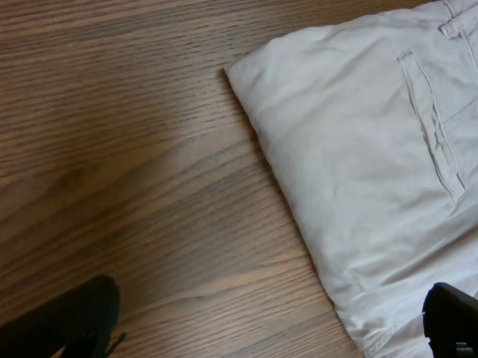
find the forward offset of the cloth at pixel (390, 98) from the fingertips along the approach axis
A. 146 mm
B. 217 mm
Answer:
B
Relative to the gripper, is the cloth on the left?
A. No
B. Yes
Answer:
A
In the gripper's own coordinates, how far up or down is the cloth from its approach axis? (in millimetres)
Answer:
Up by 11 mm.
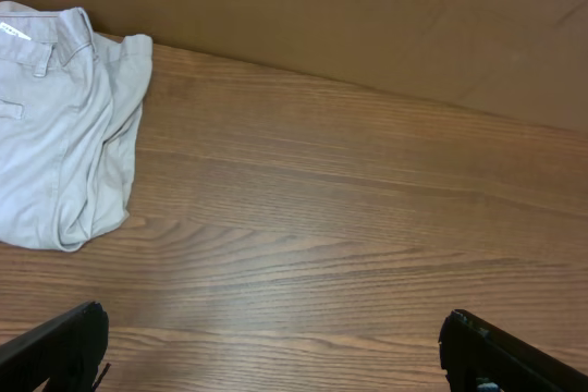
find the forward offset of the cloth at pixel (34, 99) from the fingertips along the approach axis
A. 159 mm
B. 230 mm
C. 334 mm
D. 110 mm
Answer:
C
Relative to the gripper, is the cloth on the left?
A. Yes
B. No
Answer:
A
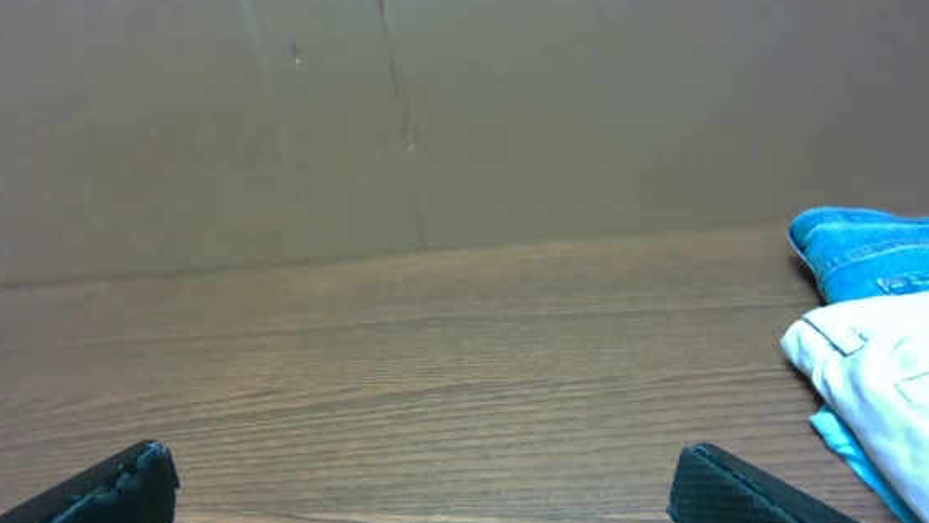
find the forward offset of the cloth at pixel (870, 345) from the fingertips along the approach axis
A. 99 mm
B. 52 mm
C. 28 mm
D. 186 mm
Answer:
D
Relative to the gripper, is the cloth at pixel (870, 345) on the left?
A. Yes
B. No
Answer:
B
